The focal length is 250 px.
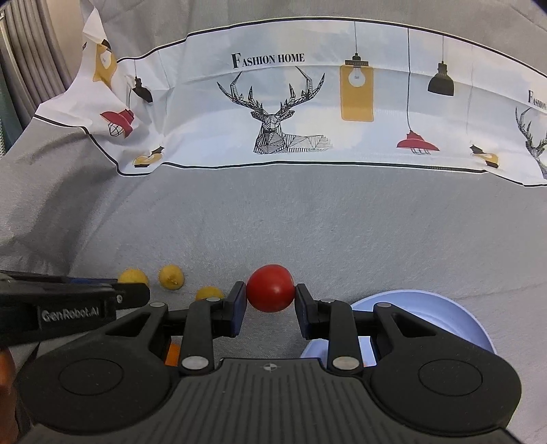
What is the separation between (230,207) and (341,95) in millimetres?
283

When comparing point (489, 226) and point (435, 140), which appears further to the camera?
point (435, 140)

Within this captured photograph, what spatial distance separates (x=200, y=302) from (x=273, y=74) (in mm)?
422

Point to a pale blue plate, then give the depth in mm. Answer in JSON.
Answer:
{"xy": [444, 321], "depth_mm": 186}

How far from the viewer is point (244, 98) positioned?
1.400 feet

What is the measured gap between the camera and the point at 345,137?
385 mm

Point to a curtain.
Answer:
(31, 68)

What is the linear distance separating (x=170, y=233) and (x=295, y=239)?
0.154 meters

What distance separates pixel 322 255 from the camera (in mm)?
262

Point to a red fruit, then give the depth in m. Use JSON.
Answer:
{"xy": [270, 288], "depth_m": 0.132}

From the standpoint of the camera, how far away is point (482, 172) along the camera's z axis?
300 millimetres

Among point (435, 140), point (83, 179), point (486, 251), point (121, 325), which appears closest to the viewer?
point (121, 325)

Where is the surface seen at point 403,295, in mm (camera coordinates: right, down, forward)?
(117, 58, 199)

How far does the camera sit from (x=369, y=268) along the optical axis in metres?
0.245

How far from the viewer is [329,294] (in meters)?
0.235

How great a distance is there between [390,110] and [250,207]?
1.032ft

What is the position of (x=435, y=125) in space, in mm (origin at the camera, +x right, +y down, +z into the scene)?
(303, -193, 373)

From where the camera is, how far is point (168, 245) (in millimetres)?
291

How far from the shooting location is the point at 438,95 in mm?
345
